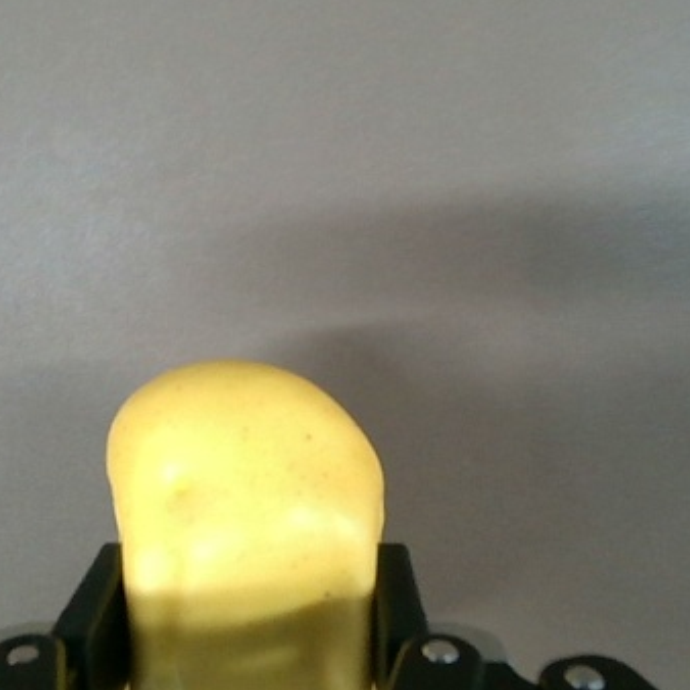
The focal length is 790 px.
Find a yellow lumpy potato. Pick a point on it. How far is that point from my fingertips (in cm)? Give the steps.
Where the fingertips would meet: pixel (254, 620), depth ≈ 16.4 cm
Yellow lumpy potato: pixel (245, 476), depth ≈ 13.5 cm
Forward = object depth - fingertip depth = 13.5 - 16.4 = -2.9 cm
Right of the fingertips ≈ 0.0 cm
Down from the fingertips ≈ -3.6 cm
Distance = sqrt(forward^2 + right^2 + down^2) = sqrt((-2.9)^2 + 0.0^2 + (-3.6)^2) = 4.6 cm
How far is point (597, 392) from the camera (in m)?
0.238
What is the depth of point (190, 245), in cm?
23.5
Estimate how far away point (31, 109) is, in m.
0.233
